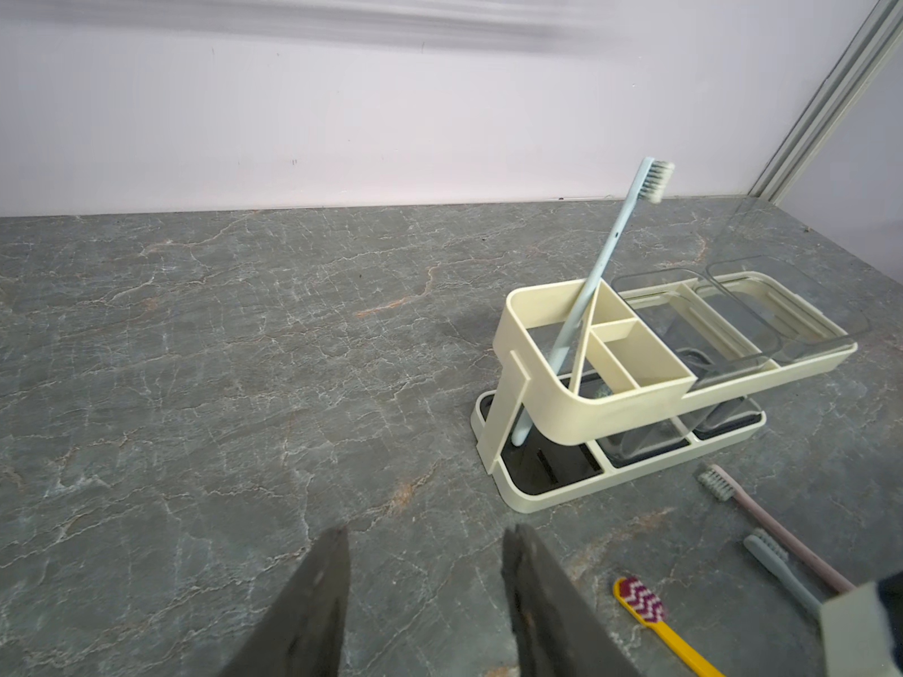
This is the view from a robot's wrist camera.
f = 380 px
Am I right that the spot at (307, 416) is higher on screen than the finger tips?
Yes.
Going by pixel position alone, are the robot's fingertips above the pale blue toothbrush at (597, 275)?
No.
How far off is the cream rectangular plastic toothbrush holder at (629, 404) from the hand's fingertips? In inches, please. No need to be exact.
The gap is 5 in.
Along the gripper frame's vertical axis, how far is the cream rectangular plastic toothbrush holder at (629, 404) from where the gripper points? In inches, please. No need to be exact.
Go 1 in down.
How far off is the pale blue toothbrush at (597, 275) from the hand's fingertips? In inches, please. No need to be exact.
The gap is 7 in.
